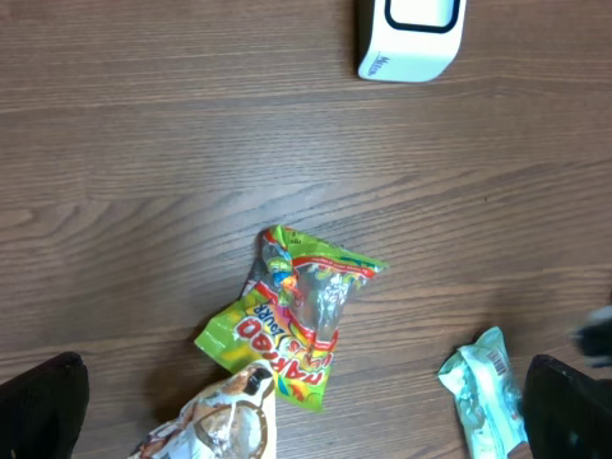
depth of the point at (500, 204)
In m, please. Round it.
roughly 0.46m
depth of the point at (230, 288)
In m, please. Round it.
roughly 0.40m
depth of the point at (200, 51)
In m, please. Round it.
roughly 0.40m
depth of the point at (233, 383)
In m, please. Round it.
roughly 0.35m
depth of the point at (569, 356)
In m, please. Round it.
roughly 0.47m
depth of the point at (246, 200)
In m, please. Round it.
roughly 0.41m
